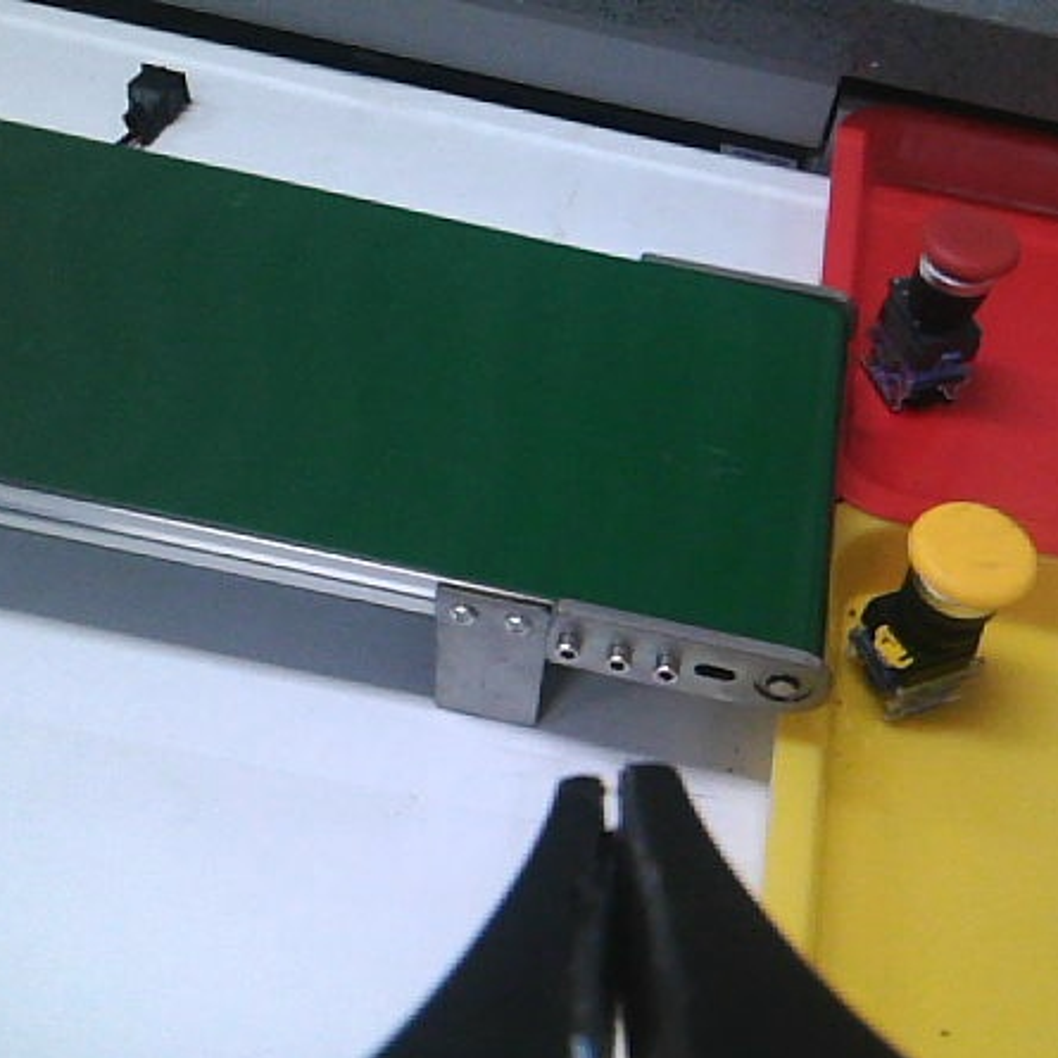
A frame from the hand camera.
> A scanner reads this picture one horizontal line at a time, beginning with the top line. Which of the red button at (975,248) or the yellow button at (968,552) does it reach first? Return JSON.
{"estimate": "the red button"}
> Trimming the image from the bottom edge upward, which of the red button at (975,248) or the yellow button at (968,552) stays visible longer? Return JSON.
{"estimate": "the red button"}
